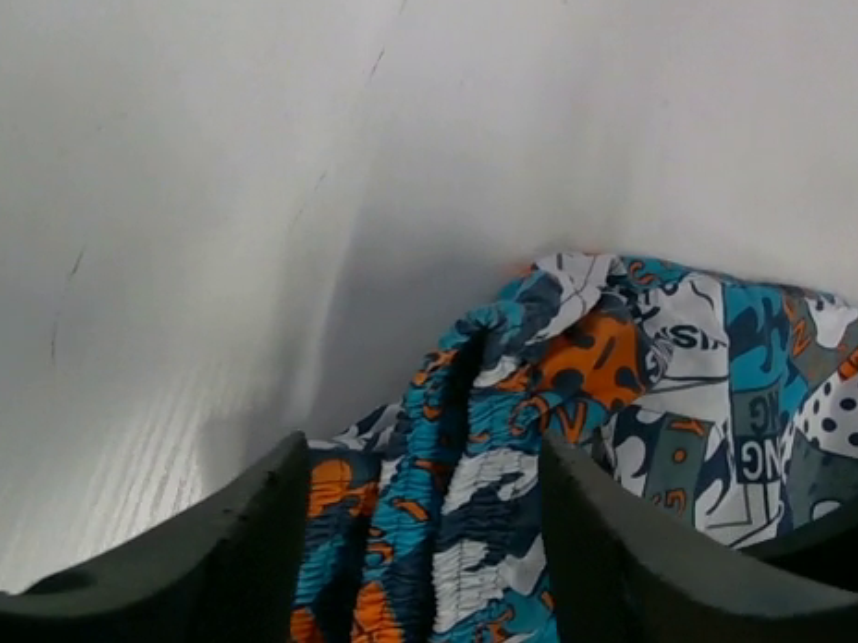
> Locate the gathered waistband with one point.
(x=461, y=521)
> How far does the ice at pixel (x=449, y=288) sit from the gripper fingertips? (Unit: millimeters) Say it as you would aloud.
No ice in view.
